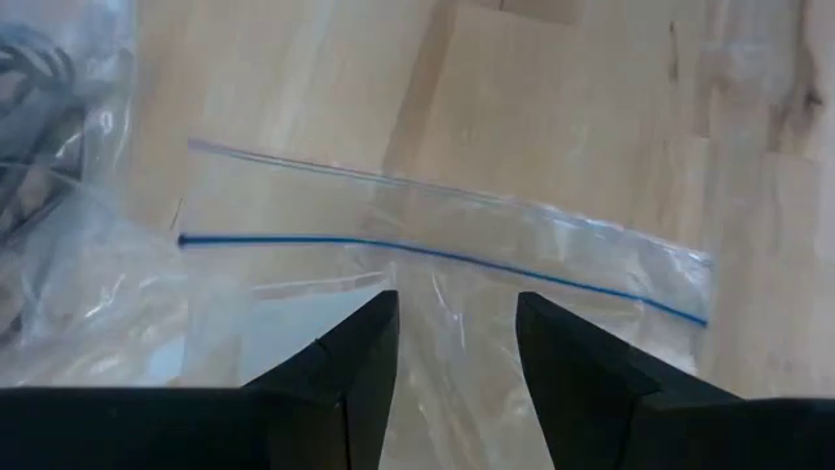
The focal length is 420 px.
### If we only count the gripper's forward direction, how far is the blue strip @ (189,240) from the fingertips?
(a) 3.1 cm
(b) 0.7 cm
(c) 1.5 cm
a

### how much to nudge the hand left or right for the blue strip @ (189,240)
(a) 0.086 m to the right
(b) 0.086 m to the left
b

